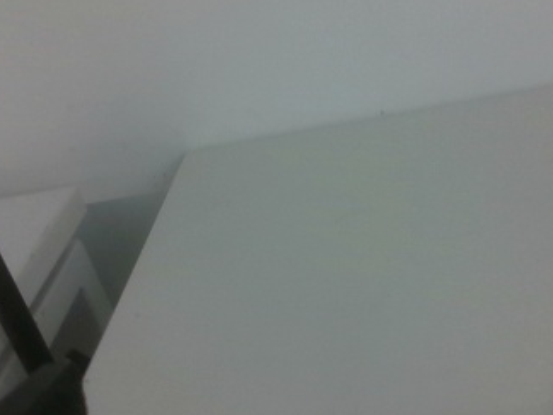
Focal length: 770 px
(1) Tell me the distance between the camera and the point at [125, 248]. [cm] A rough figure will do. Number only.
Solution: 76
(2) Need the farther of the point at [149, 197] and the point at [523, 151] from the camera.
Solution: point at [149, 197]
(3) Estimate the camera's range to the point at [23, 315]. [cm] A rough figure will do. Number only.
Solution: 51
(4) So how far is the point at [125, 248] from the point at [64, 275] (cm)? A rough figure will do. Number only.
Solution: 12
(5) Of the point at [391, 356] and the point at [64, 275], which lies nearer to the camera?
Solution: point at [391, 356]
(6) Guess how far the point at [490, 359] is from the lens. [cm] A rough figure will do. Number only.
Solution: 37
